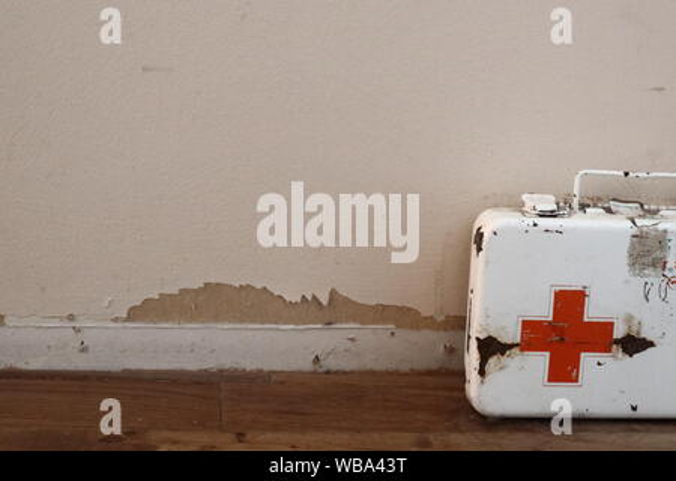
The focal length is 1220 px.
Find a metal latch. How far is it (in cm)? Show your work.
Pixel: (541, 205)
Opposite edges: (522, 199), (565, 212)
Size in pixels = √((565 - 522)² + (212 - 199)²) = 45 px
Actual size ≈ 4.4 cm
Depth = focal length × actual size / size in pixels = 1220 × 4.4 / 45 = 119.3 cm
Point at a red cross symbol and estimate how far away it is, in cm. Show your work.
Pixel: (567, 335)
Opposite edges: (547, 381), (586, 292)
Size in pixels = √((586 - 547)² + (381 - 292)²) = 97 px
Actual size ≈ 9.3 cm
Depth = focal length × actual size / size in pixels = 1220 × 9.3 / 97 = 117.0 cm
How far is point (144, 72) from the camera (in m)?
1.22
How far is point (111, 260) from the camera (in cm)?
125.5
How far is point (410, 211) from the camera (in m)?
1.25
